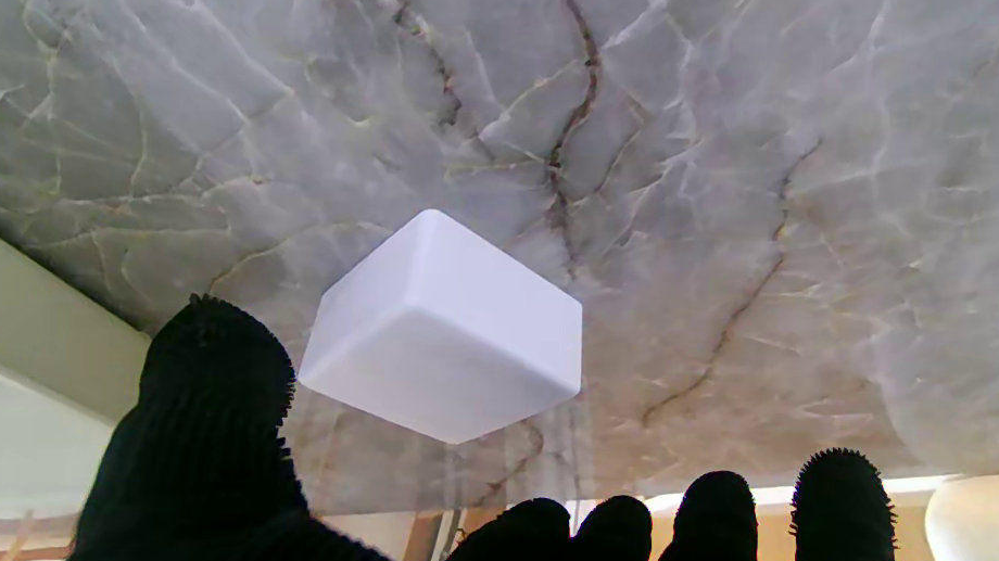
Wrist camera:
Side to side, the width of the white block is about 8 centimeters.
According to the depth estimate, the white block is 14 centimeters from the camera.
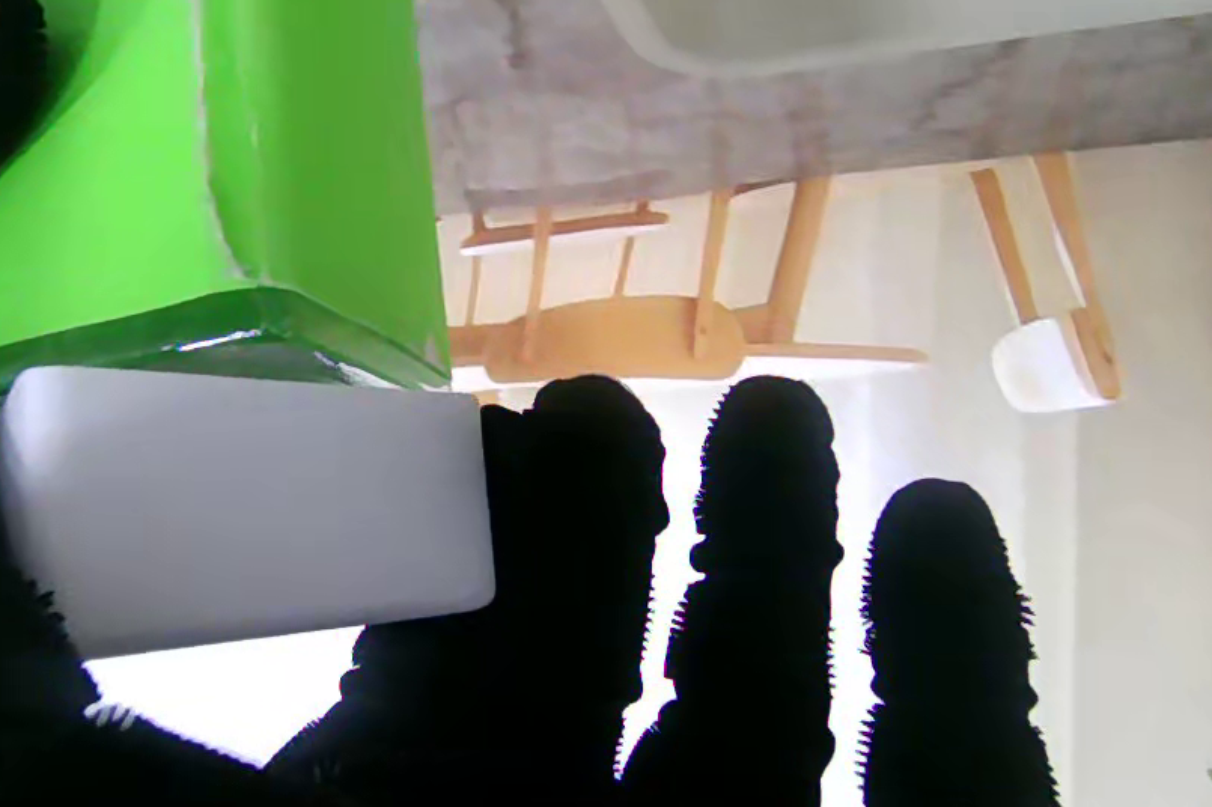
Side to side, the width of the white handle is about 3 centimeters.
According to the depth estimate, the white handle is 8 centimeters from the camera.
